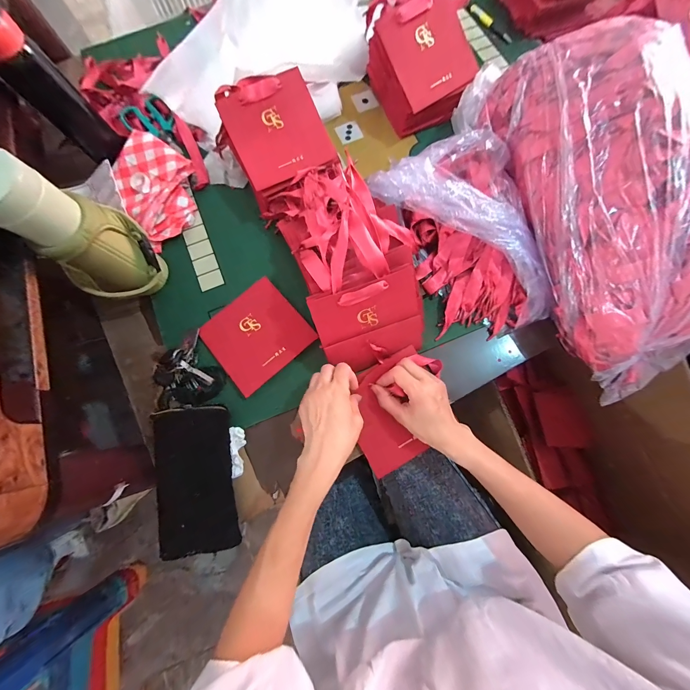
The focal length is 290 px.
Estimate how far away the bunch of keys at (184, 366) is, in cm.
43.3
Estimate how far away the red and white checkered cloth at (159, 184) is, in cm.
50.8
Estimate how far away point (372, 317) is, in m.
0.390
